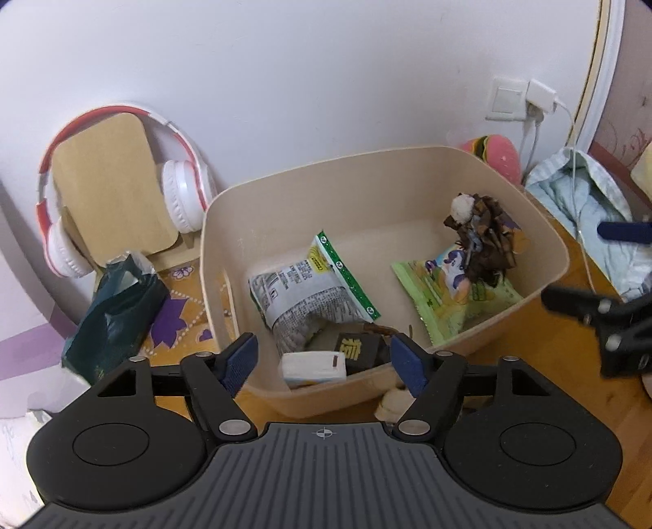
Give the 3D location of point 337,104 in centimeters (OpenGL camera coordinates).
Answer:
(1.0, 20.9, -32.1)

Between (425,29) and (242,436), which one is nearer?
(242,436)

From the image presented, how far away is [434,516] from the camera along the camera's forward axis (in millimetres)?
37

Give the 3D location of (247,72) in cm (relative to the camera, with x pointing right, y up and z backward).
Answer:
(-9.3, 23.7, -28.0)

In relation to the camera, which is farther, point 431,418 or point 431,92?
point 431,92

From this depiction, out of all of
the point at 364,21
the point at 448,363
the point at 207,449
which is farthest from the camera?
the point at 364,21

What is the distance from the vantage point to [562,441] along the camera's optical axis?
0.047 metres

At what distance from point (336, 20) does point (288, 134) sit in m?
0.158

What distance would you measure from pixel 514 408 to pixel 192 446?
78 millimetres

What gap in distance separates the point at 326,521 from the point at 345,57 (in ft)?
1.281

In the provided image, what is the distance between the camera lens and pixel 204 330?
28.9cm

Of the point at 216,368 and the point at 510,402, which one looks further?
the point at 216,368

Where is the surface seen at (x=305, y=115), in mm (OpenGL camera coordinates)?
(-28, 194, -324)

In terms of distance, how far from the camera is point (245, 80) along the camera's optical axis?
286 mm

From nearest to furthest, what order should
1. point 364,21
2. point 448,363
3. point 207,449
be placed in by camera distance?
1. point 207,449
2. point 448,363
3. point 364,21

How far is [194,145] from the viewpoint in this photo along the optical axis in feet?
1.041

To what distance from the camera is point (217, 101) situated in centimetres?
29.3

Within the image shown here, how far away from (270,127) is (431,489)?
367 mm

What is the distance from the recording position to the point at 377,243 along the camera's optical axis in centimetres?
37.9

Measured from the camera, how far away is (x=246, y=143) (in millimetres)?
331

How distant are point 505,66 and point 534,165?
171mm

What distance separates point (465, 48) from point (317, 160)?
0.866ft

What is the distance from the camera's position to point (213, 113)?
30.1 centimetres
